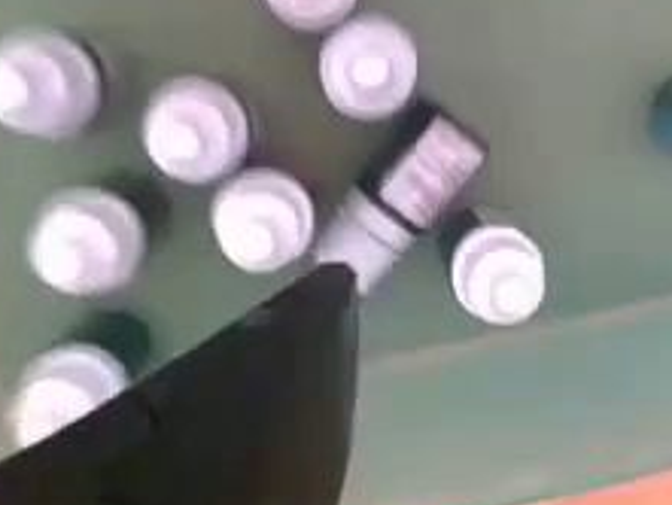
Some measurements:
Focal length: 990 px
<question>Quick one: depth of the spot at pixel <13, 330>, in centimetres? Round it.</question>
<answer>22 centimetres.</answer>
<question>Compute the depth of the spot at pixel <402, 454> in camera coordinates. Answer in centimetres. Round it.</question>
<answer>23 centimetres.</answer>
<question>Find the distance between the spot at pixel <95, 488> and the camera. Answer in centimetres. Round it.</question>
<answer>7 centimetres.</answer>
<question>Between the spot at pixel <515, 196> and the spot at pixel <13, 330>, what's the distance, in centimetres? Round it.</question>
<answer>11 centimetres.</answer>
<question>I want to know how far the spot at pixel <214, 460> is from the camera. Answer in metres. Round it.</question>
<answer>0.07 metres.</answer>
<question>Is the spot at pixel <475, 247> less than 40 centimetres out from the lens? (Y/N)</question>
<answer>Y.</answer>
